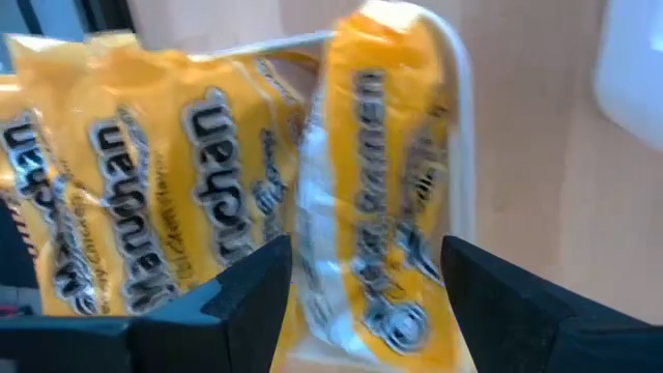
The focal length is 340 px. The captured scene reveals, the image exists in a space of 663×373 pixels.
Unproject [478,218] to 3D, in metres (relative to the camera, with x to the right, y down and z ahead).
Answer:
(0.081, 0.016, 0.188)

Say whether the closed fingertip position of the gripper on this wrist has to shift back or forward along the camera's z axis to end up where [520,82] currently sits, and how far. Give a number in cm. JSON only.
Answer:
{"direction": "forward", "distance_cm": 5.1}

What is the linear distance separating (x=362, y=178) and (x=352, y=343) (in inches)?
2.16

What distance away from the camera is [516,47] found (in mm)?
157

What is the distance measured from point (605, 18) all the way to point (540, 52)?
26 mm

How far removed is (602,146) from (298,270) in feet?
0.514

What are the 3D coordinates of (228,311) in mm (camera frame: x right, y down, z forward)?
(-19, 22, 61)

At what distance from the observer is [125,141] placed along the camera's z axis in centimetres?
10.5

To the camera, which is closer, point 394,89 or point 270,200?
point 394,89

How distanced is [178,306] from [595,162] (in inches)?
7.47

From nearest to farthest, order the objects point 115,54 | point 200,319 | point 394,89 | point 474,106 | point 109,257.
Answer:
point 200,319, point 394,89, point 115,54, point 109,257, point 474,106

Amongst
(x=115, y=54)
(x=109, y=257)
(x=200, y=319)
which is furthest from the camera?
(x=109, y=257)

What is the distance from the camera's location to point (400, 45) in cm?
7.5

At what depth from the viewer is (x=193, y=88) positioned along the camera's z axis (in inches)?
3.90

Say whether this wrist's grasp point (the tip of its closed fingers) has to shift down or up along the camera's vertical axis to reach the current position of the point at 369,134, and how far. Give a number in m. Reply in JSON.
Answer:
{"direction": "up", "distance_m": 0.033}

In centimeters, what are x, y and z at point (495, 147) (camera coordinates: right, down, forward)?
(8.4, -2.2, 17.4)

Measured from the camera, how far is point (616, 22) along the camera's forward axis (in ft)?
0.455

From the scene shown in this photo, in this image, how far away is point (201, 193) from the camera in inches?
4.26

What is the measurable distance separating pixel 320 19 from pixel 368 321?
0.152m

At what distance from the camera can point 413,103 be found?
0.081m

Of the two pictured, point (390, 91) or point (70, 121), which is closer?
point (390, 91)

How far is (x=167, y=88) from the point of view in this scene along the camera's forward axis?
0.097m

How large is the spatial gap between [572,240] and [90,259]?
227mm

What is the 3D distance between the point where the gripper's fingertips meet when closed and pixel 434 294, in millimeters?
28

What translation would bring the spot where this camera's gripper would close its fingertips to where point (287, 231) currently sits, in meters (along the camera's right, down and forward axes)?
(-0.028, -0.004, 0.015)

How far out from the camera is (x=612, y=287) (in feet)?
0.588

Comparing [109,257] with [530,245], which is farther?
[530,245]
